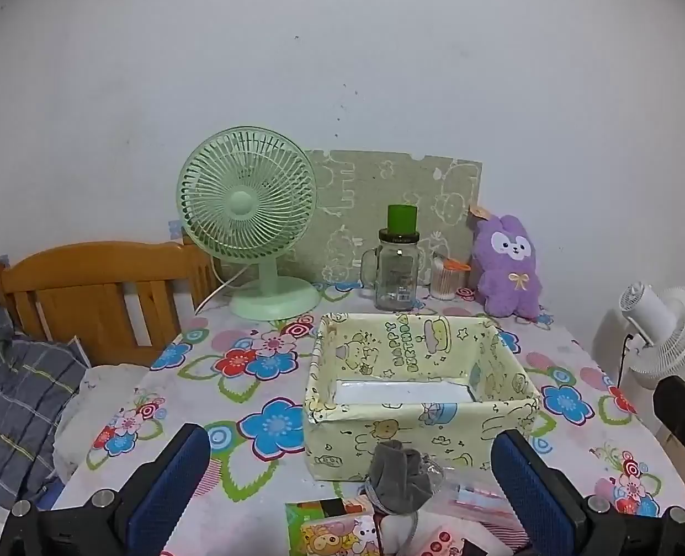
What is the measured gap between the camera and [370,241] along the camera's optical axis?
0.716 meters

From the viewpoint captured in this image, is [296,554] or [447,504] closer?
[296,554]

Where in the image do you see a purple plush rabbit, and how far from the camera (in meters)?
(508, 267), 0.591 meters

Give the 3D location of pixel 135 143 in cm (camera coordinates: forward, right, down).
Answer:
(64.1, -47.5, -33.3)

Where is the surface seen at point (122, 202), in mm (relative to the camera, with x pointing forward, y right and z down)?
(688, -530, -205)

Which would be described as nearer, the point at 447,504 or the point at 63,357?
the point at 447,504

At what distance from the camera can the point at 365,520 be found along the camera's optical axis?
18.1cm

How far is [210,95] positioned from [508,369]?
0.726 metres

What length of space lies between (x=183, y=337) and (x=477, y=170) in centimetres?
64.9

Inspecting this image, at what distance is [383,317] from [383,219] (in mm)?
371

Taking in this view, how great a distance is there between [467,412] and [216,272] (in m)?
0.629

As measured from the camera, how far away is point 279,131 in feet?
2.105

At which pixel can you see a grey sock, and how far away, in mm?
(398,482), 205 mm

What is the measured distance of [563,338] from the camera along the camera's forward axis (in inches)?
20.39

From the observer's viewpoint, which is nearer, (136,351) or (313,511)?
(313,511)

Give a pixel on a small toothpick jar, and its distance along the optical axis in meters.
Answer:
[447, 278], 0.647 meters

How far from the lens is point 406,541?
0.616 feet

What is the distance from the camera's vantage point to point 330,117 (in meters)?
0.632

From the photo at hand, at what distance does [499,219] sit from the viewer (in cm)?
66.3

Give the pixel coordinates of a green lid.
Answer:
[402,219]

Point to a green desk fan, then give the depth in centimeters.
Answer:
(251, 226), 48.1 centimeters

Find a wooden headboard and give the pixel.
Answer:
(97, 298)

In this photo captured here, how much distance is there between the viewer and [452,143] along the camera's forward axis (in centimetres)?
63.7
